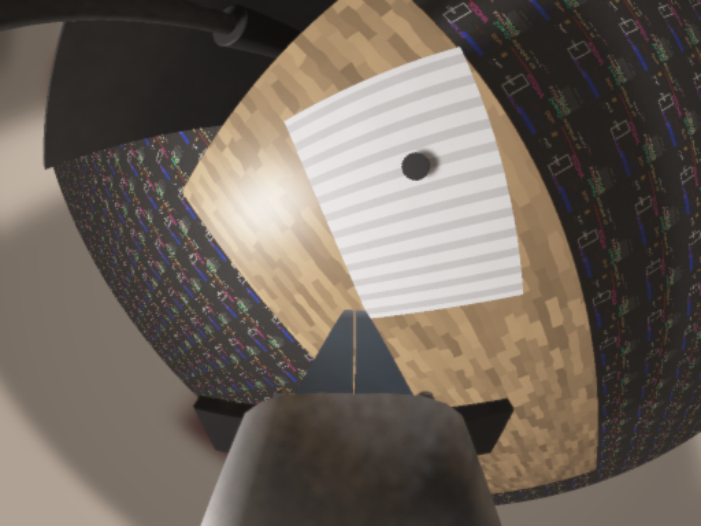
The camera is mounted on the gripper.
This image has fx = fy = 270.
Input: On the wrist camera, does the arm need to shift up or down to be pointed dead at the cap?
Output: up
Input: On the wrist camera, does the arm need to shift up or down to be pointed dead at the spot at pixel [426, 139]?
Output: up
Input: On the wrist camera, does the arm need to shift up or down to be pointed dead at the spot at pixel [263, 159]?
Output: up
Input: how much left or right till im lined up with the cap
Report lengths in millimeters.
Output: 88 to the right
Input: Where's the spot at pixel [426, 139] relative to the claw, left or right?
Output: right
